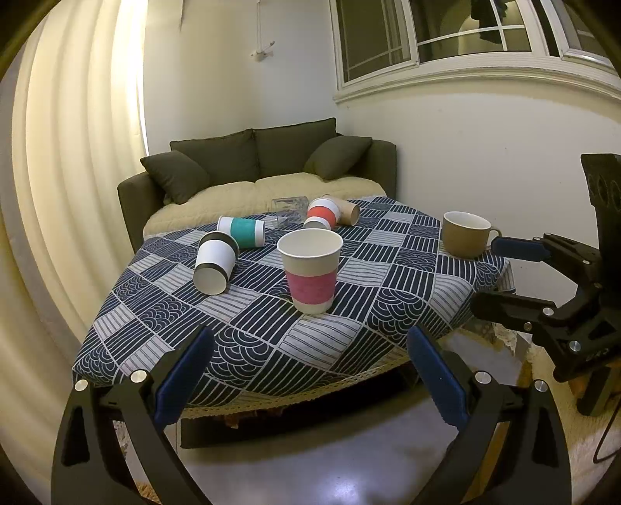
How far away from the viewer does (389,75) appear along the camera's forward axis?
888 mm

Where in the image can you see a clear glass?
[289,208]

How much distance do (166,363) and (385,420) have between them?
62.5 centimetres

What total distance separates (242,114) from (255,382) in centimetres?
161.8

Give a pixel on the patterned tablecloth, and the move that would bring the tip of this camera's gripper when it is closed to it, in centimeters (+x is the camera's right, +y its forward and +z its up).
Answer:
(388, 288), offset (11.0, 20.0, -0.5)

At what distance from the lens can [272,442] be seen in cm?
46.4

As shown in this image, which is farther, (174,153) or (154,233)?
(174,153)

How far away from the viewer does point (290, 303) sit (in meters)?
0.325

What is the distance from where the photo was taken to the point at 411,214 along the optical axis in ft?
2.026

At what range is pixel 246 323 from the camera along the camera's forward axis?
0.291 meters

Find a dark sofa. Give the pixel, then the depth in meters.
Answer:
(272,163), 1.394 meters

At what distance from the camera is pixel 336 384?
30.9 centimetres

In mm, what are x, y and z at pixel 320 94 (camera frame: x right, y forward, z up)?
(62, 1420, 1179)

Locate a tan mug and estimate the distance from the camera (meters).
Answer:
(466, 234), 0.359 meters

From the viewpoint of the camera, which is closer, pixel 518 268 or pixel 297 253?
pixel 297 253

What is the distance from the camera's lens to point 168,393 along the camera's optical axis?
0.213 feet

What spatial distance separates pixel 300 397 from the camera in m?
0.301

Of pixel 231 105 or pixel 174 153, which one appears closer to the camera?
pixel 174 153

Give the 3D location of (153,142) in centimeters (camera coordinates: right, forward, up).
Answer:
(-109.1, 123.8, 81.0)

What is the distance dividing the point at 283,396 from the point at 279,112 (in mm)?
1651

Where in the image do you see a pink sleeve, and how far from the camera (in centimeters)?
(312,289), 27.8 centimeters

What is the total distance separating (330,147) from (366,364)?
45.25 inches
